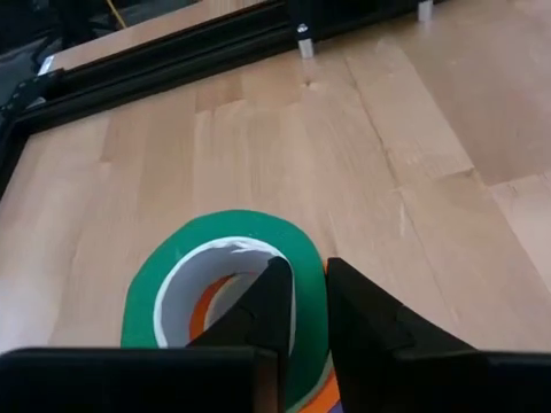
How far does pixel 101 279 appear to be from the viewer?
0.248 metres

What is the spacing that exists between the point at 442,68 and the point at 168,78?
246mm

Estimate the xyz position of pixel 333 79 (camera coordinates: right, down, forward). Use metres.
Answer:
(0.047, -0.104, 0.306)

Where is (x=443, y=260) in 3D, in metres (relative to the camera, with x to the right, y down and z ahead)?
(0.088, 0.028, 0.194)

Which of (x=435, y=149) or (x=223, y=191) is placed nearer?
(x=435, y=149)

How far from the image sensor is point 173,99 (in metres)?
0.354

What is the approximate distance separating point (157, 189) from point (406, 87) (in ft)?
0.665

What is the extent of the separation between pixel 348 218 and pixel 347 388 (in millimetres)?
149

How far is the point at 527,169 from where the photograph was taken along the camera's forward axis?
0.212 meters

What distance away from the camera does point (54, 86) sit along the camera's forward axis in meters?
0.401

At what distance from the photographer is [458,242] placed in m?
0.197

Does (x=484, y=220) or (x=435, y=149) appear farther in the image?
(x=435, y=149)

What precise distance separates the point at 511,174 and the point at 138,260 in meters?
0.236

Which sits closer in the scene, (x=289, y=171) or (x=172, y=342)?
(x=172, y=342)

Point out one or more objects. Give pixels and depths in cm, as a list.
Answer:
- green roll (210, 258): 10.6 cm

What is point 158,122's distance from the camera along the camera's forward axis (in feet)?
1.111

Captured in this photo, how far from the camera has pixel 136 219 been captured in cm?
27.3

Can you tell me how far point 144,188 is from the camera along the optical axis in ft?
0.952
